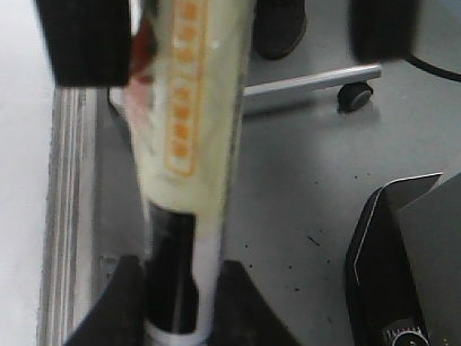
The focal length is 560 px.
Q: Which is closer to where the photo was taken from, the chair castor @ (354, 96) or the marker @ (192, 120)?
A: The marker is in front.
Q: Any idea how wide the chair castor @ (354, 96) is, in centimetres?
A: The chair castor @ (354, 96): about 6.7 centimetres.
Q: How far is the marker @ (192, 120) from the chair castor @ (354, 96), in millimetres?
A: 1043 millimetres or so.
